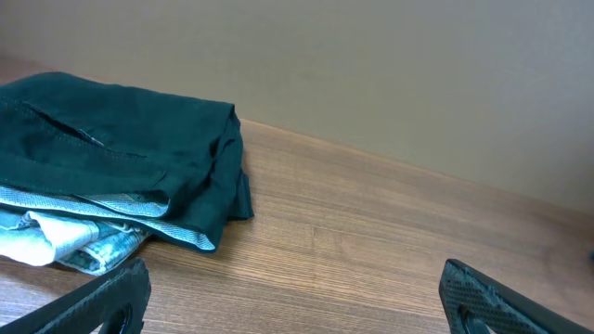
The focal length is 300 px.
How big is the gap between the gripper tips and the dark garment located at (97, 138) in centimetres? Roughly is fine. Reply in plain English.
=> About 30 centimeters from the dark garment located at (97, 138).
